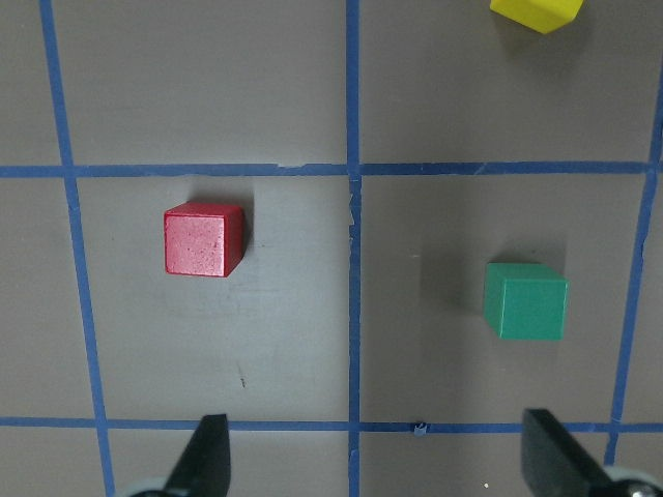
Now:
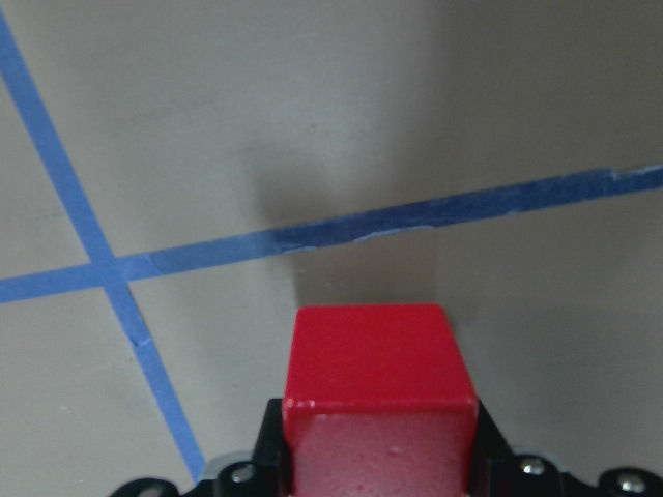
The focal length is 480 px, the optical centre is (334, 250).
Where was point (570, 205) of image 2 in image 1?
[262, 177]
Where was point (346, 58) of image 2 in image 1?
[184, 104]
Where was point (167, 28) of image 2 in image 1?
[120, 79]
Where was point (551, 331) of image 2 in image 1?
[254, 232]
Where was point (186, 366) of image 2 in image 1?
[92, 224]
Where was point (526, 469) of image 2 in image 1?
on the gripper
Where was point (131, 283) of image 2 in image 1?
[77, 178]
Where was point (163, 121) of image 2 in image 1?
[109, 112]
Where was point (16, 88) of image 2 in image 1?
[53, 86]
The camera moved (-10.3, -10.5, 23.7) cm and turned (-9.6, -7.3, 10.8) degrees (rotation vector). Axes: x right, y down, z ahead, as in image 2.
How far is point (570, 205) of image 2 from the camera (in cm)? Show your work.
Same point in image 1: (262, 177)
Lens distortion: small
With the camera's turn undone = (262, 177) rotated by (9.6, 7.3, -10.8) degrees = (302, 103)
Parallax in x = 302 - 570 = -268 px
Pixels from centre = 302 - 334 = -32 px
Depth = (focal length * move right - pixels from centre * move ahead) / parallax = (480 * (-10.3) - (-32) * 23.7) / (-268) = (-4944 - (-758.4)) / (-268) = -4185.6 / (-268) = 15.6 cm
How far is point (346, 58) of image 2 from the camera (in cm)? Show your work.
Same point in image 1: (184, 104)
Lens distortion: small
With the camera's turn undone = (184, 104) rotated by (9.6, 7.3, -10.8) degrees = (209, 45)
Parallax in x = 209 - 346 = -137 px
Pixels from centre = 209 - 334 = -125 px
Depth = (focal length * move right - pixels from centre * move ahead) / parallax = (480 * (-10.3) - (-125) * 23.7) / (-137) = (-4944 - (-2962.5)) / (-137) = -1981.5 / (-137) = 14.5 cm
